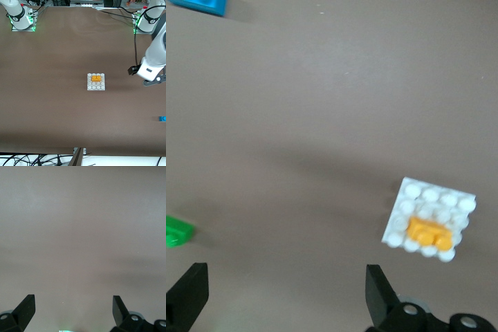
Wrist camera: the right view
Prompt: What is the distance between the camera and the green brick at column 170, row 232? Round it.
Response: about 20 in

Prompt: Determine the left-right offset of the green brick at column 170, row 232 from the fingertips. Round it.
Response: left 10 in

